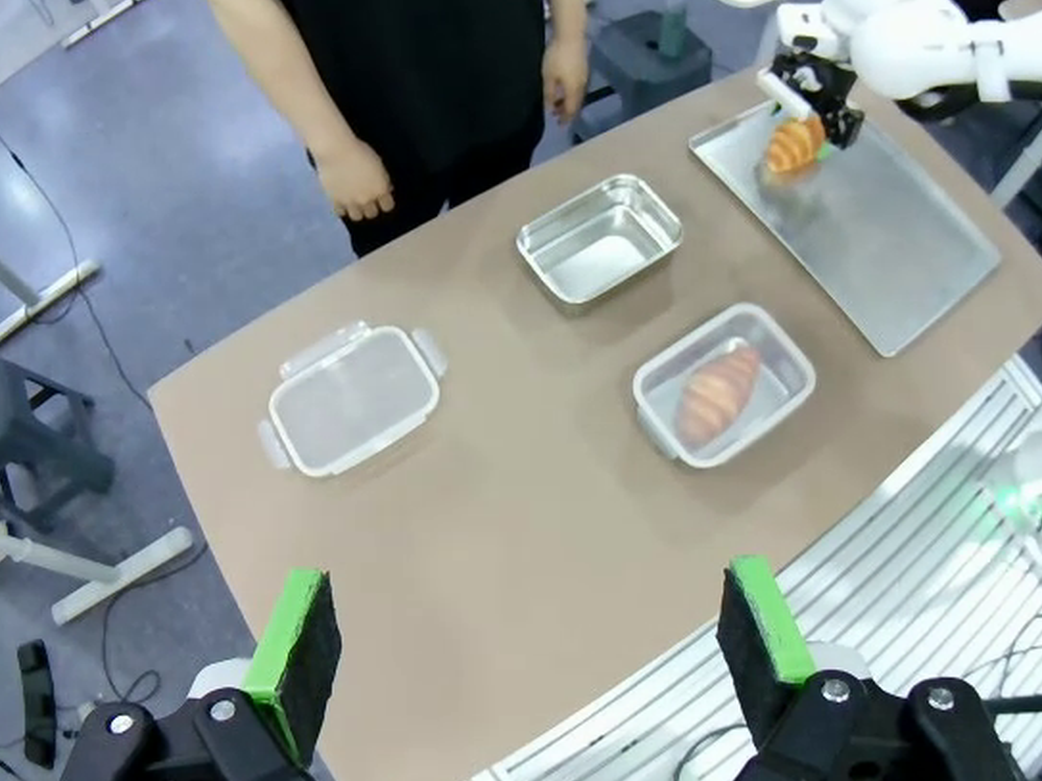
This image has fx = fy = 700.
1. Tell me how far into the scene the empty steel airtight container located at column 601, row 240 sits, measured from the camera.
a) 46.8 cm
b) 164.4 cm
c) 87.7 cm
c) 87.7 cm
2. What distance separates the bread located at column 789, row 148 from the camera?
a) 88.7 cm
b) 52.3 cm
a) 88.7 cm
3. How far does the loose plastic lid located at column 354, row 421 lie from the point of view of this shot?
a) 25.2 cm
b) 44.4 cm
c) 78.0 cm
c) 78.0 cm
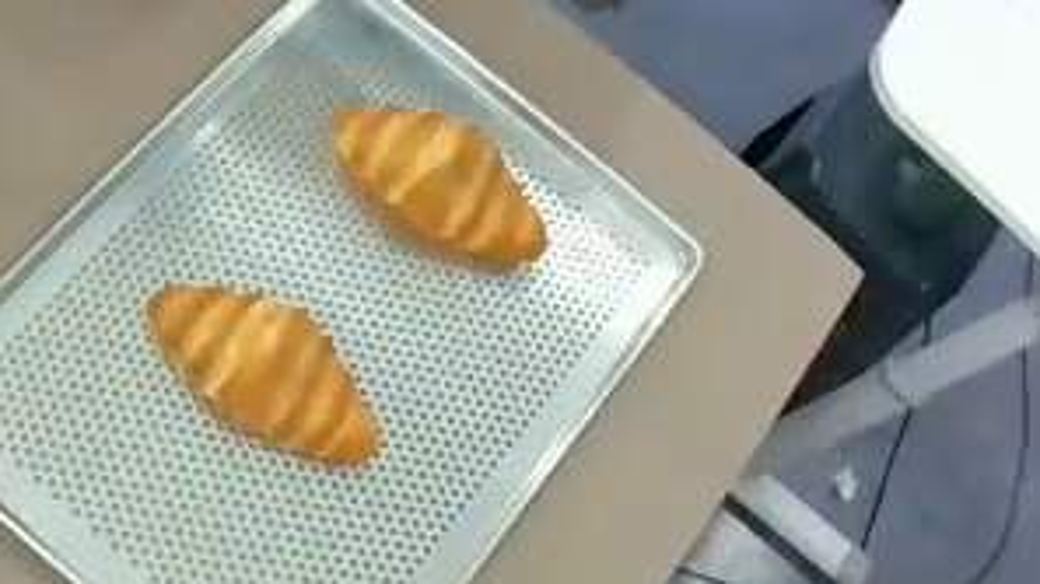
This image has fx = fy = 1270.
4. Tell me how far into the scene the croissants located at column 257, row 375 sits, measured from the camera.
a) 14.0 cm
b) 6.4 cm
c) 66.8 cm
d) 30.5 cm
c) 66.8 cm
